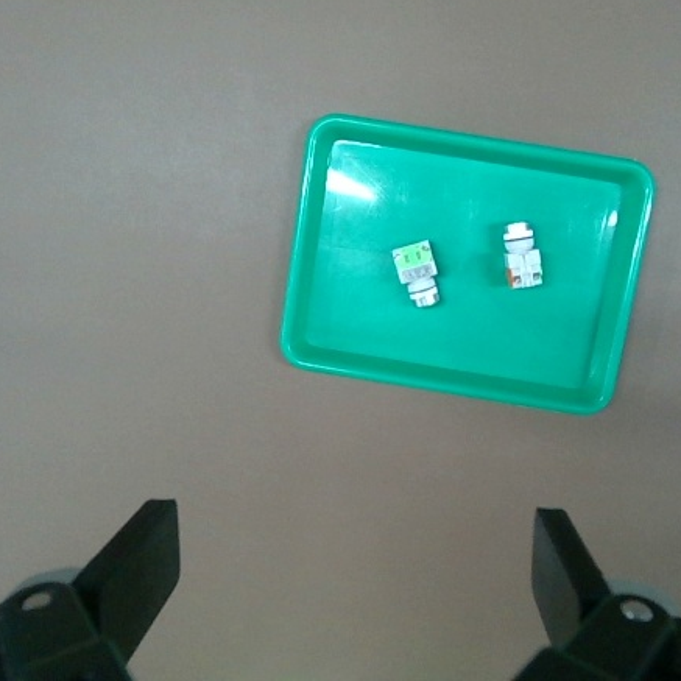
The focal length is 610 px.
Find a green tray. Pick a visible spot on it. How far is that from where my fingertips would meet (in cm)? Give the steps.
Where the fingertips would meet: pixel (356, 542), depth ≈ 16.4 cm
Green tray: pixel (387, 186), depth ≈ 60.7 cm
Forward = object depth − fingertip depth = 60.7 − 16.4 = 44.3 cm
Right of the fingertips ≈ 0.3 cm
Down from the fingertips ≈ -19.0 cm
Total distance = √(forward² + right² + down²) = √(44.3² + 0.3² + (-19.0)²) = 48.2 cm
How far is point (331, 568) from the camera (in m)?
0.664
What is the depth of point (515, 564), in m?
0.656
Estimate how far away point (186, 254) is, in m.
0.623
